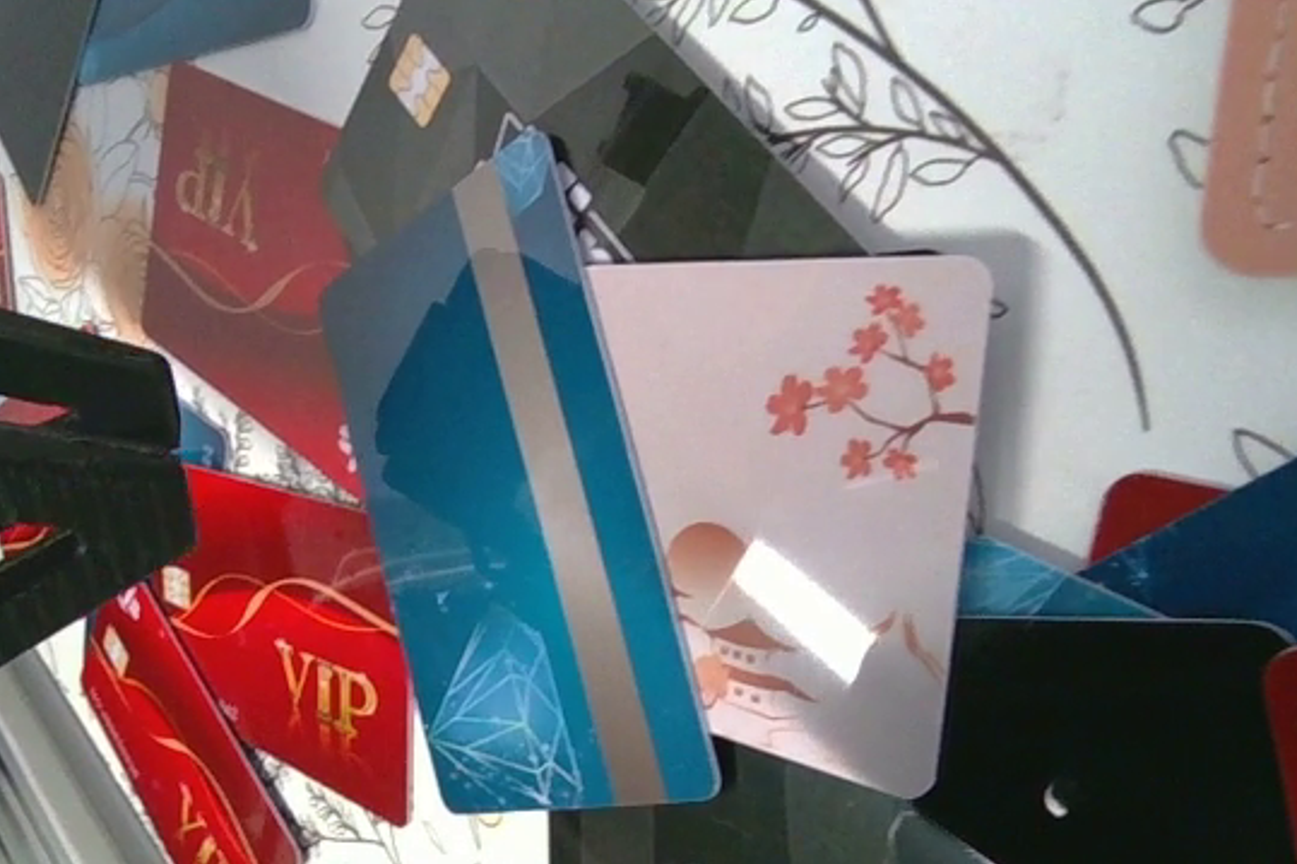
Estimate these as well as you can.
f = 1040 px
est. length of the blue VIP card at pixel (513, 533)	9 cm
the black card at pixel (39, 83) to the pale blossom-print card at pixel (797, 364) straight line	20 cm
